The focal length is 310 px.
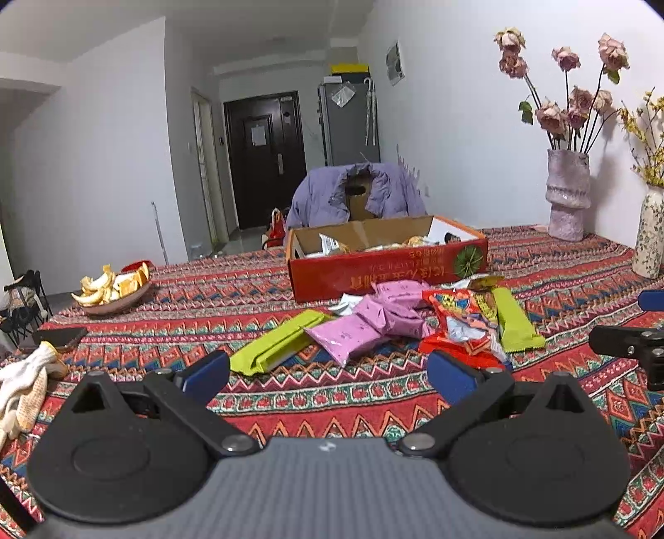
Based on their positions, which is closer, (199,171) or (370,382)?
(370,382)

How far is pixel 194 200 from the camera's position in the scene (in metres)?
3.009

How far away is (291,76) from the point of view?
3997 millimetres

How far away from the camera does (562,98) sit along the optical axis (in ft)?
2.018

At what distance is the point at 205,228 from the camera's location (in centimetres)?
329.9

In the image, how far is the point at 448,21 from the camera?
3.591 feet

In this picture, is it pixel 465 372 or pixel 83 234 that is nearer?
pixel 465 372

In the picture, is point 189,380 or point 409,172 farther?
point 409,172

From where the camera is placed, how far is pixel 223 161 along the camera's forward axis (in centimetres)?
419.3

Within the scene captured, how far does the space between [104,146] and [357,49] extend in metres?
3.016

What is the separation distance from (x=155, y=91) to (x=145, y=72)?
0.266m

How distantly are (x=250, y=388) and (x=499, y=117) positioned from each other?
4.277 ft

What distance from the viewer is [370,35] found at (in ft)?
7.829

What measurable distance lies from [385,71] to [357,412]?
9.153ft

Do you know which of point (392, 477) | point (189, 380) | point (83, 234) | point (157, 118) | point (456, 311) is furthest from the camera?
point (83, 234)

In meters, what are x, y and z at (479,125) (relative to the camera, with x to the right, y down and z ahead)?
(0.675, -0.688, 1.173)

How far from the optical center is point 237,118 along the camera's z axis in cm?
419.5

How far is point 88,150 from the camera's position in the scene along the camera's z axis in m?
2.172

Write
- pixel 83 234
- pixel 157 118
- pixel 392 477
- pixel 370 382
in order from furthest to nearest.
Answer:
pixel 83 234
pixel 157 118
pixel 370 382
pixel 392 477

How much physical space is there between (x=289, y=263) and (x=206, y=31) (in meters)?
3.651

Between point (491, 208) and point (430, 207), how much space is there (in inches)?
28.41

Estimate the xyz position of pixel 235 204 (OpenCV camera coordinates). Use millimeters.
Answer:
(-1503, -1143, 4645)

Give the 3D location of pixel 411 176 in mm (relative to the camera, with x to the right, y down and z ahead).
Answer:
(606, -754, 2188)
